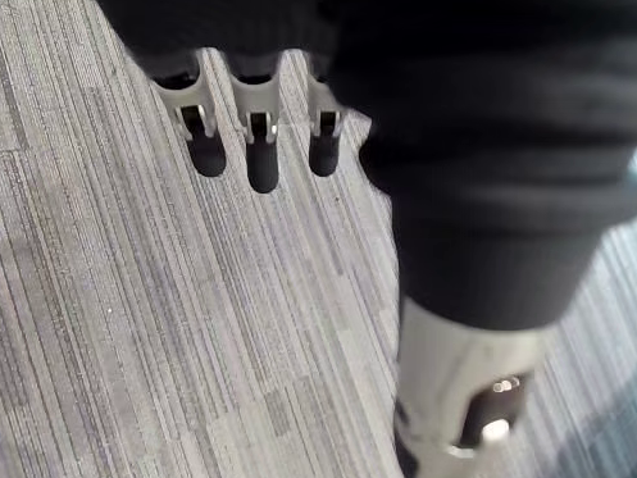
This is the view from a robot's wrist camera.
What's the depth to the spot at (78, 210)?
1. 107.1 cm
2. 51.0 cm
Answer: 2.
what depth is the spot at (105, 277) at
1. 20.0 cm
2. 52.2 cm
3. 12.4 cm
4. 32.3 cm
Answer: 2.
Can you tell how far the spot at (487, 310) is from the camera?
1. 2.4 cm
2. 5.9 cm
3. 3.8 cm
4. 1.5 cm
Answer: 2.
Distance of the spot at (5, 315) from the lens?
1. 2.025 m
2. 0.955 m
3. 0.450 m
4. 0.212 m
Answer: 3.
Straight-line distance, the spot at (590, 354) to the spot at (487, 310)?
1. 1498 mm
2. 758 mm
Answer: 1.
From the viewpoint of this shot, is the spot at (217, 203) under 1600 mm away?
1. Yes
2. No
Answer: 1.
